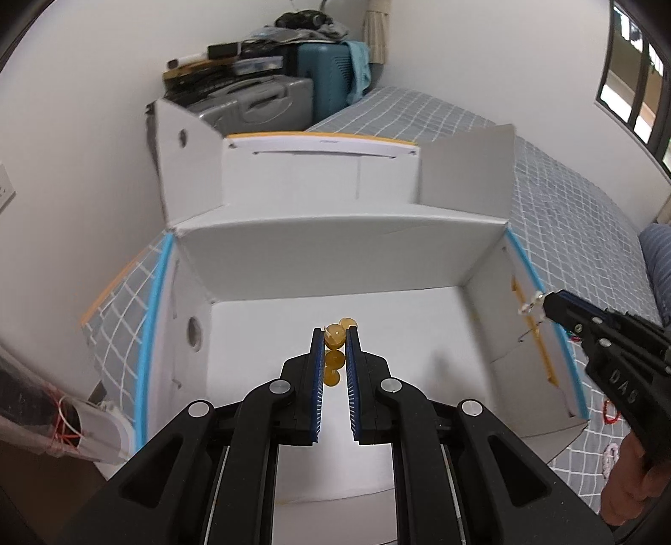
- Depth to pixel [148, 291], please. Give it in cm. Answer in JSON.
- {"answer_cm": 27.3}
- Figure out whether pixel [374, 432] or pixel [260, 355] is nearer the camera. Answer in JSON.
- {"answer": "pixel [374, 432]"}
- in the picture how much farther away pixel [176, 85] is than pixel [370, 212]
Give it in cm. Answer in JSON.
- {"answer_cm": 20.2}
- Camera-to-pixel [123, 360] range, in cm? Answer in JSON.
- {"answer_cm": 22.2}
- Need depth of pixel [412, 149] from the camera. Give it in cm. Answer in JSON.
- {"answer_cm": 42.1}
